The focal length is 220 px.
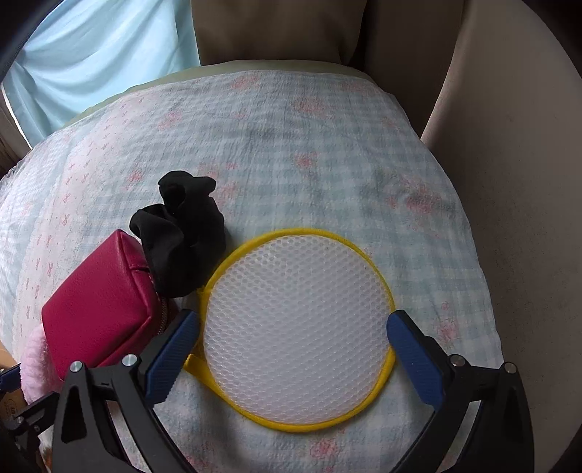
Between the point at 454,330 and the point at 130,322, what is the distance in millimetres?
191

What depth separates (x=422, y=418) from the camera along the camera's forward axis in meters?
0.087

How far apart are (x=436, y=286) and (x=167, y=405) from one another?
190 mm

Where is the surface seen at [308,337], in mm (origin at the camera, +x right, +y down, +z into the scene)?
(8, 42, 101)

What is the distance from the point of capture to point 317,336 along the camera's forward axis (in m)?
0.102

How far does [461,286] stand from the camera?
0.417 feet

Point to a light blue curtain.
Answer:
(95,54)

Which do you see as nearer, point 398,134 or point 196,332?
point 196,332

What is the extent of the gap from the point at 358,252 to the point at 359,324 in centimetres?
4.0

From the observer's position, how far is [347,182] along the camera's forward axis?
6.57 inches

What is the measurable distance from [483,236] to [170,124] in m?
0.497

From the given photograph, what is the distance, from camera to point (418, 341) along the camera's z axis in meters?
0.075

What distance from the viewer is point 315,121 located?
206 mm

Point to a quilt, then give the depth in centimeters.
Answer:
(327, 120), 20.8 centimeters

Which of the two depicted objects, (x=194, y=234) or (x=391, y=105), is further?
(x=391, y=105)

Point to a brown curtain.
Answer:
[276,28]

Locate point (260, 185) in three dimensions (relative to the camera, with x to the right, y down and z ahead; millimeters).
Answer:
(-24, -49, 166)

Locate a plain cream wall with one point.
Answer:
(520, 181)

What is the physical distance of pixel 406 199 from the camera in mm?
160

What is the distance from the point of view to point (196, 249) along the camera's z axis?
4.38 inches

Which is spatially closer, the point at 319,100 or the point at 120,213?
the point at 120,213
